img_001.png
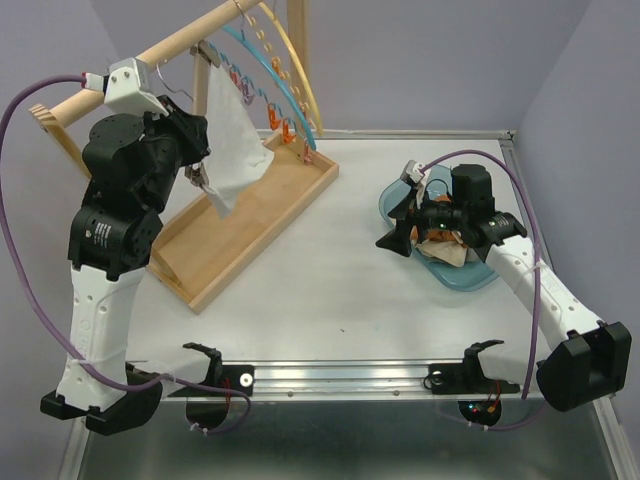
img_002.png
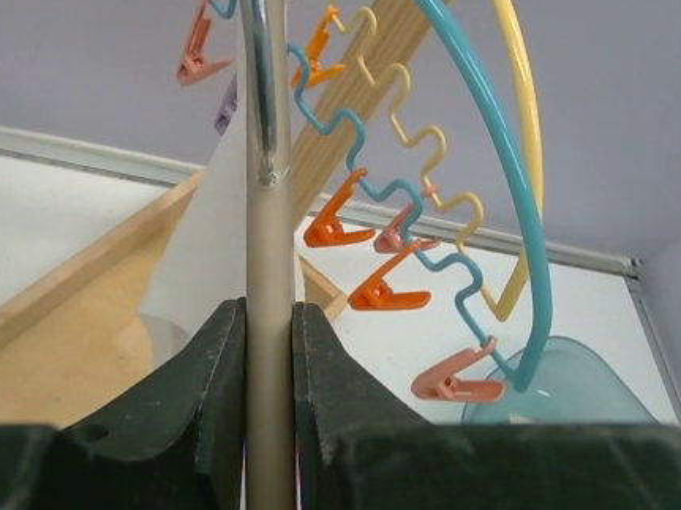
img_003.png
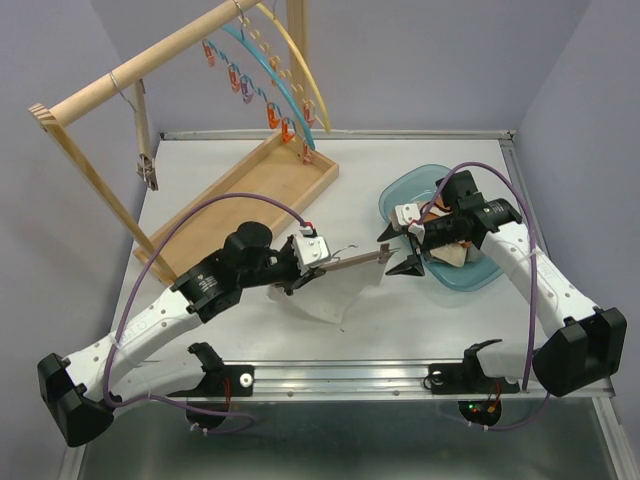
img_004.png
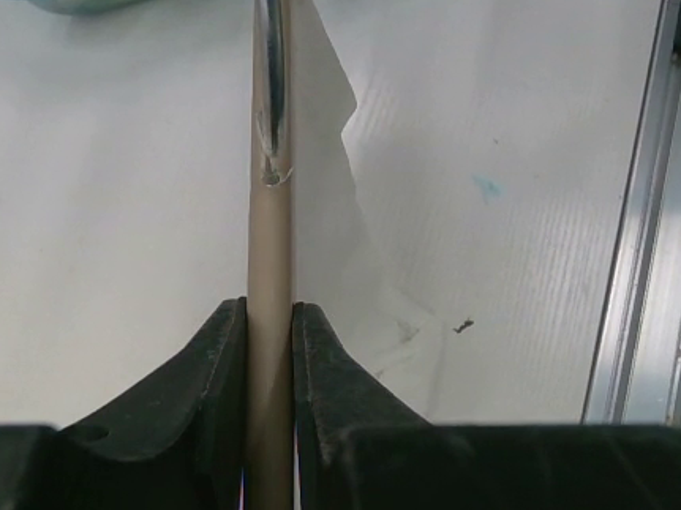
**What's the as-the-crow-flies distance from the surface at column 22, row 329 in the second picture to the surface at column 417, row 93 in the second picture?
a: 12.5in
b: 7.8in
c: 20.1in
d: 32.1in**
c: 20.1in

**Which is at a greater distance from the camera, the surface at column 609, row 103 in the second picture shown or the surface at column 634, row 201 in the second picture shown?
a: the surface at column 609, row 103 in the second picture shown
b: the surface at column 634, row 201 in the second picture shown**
b: the surface at column 634, row 201 in the second picture shown

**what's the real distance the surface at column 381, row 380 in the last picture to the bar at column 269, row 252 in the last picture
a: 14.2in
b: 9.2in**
b: 9.2in

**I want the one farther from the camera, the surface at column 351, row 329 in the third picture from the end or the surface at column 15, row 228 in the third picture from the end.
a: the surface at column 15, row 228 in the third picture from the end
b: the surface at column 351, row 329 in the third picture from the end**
b: the surface at column 351, row 329 in the third picture from the end

